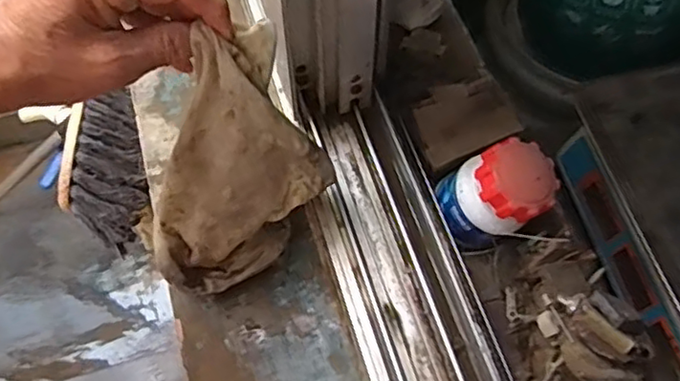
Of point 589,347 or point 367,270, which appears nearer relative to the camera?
point 589,347

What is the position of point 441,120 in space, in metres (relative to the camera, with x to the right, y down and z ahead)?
(0.078, -0.054, 0.489)

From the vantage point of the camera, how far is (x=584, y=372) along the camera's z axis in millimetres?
347

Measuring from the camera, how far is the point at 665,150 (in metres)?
0.539

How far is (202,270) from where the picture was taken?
0.454 meters

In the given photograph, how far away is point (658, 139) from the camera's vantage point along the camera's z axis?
0.545 m

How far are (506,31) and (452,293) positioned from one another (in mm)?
556

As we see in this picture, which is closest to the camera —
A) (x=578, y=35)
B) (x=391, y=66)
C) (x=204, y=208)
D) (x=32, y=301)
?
(x=204, y=208)

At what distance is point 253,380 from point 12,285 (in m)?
1.187

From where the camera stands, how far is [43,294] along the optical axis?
1.414 metres

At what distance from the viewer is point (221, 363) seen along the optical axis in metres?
0.442

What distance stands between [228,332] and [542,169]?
9.63 inches

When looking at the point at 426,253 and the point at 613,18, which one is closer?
the point at 426,253

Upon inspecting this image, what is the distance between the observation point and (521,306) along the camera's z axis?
41.0cm

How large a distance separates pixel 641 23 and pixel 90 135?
25.13 inches

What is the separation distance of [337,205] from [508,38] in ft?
1.706

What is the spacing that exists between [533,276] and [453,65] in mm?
205

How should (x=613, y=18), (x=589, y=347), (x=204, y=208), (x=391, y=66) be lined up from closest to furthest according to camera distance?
(x=589, y=347) < (x=204, y=208) < (x=391, y=66) < (x=613, y=18)

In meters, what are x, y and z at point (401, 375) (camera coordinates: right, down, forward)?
(0.038, 0.115, 0.387)

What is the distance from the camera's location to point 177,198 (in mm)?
405

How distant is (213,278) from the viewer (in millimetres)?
454

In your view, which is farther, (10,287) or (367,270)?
(10,287)

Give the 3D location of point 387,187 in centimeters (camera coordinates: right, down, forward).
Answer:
(3.5, -0.2, 45.6)
